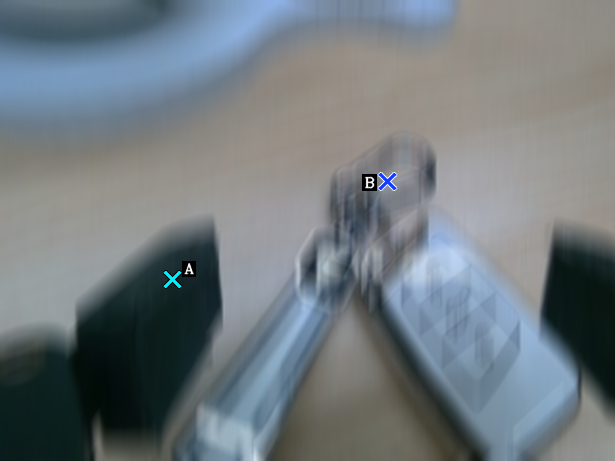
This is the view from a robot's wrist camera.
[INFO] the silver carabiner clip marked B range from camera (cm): 15.4
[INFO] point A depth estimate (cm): 7.6
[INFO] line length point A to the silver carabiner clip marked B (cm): 9.8
